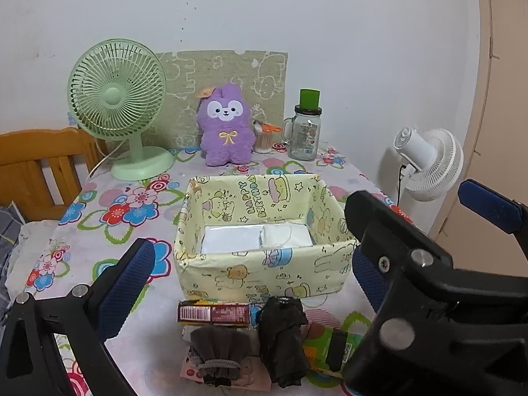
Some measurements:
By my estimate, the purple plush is 0.575 metres from the camera.
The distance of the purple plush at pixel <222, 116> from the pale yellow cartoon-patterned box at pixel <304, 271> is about 0.441 metres.
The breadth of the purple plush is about 0.122 metres.
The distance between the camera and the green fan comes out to 0.375 metres.
